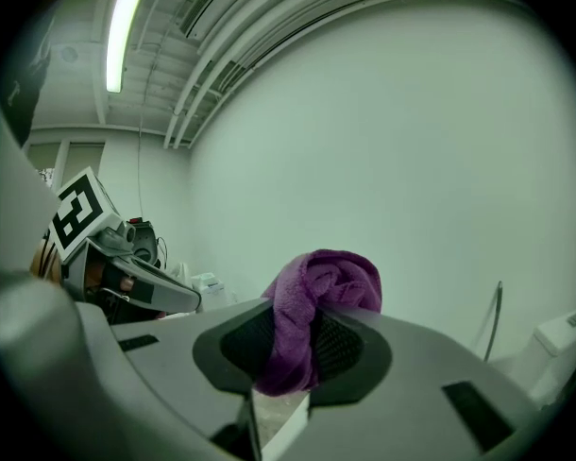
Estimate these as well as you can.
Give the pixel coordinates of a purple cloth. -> (309, 312)
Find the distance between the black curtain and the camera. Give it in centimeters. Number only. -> not found
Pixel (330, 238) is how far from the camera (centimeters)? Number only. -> 68.7
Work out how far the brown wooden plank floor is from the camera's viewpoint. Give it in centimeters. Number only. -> can't see any brown wooden plank floor
